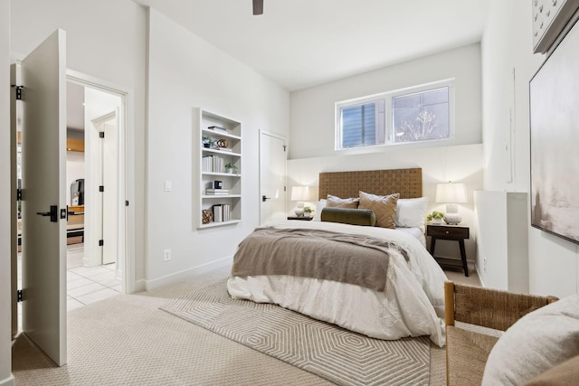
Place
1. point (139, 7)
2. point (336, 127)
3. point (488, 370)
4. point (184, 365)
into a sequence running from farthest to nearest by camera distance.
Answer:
point (336, 127) → point (139, 7) → point (184, 365) → point (488, 370)

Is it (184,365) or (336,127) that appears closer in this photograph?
(184,365)

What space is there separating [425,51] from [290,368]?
4290mm

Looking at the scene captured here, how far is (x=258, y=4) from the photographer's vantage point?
1950mm

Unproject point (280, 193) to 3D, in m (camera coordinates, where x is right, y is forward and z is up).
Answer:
(-0.18, 5.11, 0.00)

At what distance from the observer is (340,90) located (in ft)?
15.9

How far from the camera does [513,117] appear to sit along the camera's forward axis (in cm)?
191

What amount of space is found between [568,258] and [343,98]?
4199 millimetres

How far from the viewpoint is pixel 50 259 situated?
1718 millimetres

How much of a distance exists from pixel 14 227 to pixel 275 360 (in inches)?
75.9

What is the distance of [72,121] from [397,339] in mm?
7769

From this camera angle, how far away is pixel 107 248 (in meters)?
3.97

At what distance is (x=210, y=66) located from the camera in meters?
3.71

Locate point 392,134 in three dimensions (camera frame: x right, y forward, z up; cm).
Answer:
(165, 438, 94)

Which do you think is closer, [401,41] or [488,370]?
[488,370]

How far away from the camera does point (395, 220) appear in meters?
3.57

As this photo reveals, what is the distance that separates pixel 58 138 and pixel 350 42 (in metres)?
3.43

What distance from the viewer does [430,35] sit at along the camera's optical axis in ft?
11.5

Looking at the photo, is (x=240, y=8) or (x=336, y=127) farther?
(x=336, y=127)

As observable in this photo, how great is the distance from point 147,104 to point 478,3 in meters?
3.71

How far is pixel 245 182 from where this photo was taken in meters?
4.30

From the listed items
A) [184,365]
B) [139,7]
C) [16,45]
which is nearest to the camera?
[184,365]

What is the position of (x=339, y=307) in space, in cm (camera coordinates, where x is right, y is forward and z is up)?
(38, 208, -88)
